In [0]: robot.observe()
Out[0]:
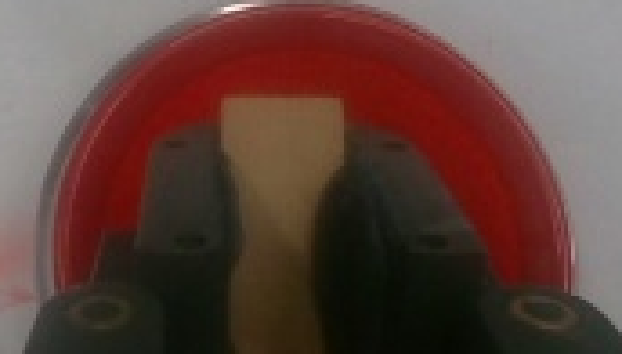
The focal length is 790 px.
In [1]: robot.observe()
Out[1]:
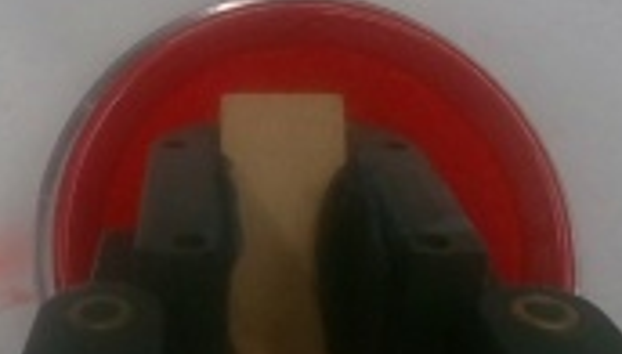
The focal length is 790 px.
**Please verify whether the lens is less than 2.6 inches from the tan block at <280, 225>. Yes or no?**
no

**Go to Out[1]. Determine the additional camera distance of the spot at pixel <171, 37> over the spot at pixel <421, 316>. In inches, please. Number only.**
1.5

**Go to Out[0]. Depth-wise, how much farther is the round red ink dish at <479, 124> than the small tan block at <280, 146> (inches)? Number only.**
1.2

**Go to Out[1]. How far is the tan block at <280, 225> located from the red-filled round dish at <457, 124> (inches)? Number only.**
1.7

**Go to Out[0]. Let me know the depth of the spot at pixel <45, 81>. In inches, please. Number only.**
5.0

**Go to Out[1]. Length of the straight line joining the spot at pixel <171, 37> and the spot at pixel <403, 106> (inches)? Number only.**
1.5

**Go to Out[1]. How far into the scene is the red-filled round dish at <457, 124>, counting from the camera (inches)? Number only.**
5.0

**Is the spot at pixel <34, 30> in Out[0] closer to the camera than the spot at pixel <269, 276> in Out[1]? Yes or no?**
no

